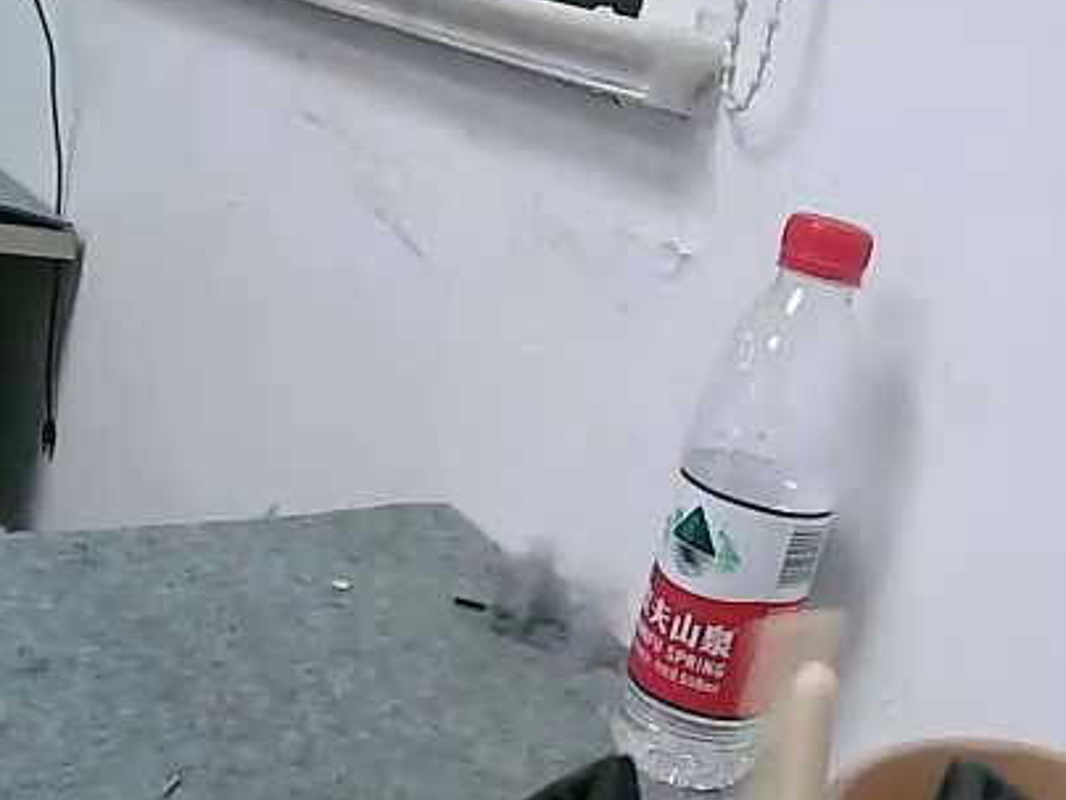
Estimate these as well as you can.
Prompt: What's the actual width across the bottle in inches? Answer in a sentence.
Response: Side to side, the width of the bottle is about 2.3 in.

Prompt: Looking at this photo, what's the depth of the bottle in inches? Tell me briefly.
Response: The camera depth at the bottle is 16.5 in.

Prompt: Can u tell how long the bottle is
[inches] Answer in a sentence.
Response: Measured along its longest side, the bottle is about 8.4 in.

